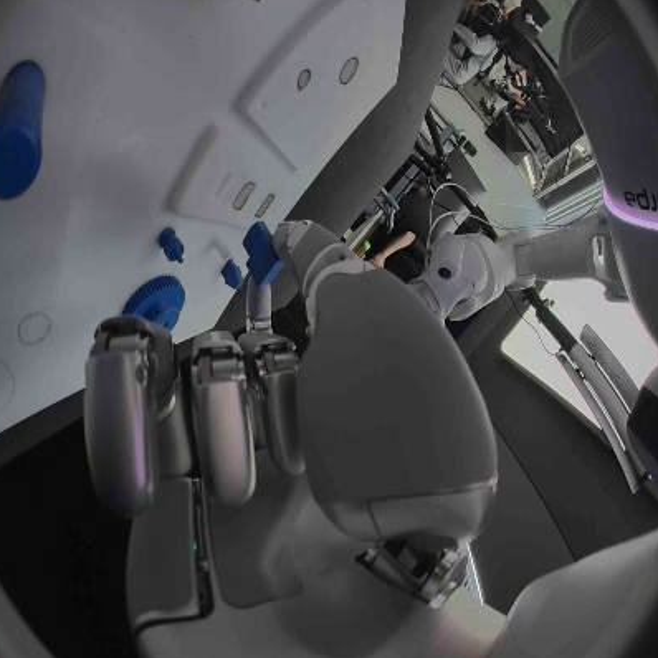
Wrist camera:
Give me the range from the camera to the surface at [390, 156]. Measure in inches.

17.4 in

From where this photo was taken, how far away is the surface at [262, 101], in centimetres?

10.1 cm

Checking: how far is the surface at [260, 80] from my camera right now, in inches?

3.6 in

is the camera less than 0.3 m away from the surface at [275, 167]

yes

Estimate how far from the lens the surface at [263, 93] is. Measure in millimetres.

97 mm

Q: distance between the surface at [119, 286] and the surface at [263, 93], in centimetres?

14.0 cm

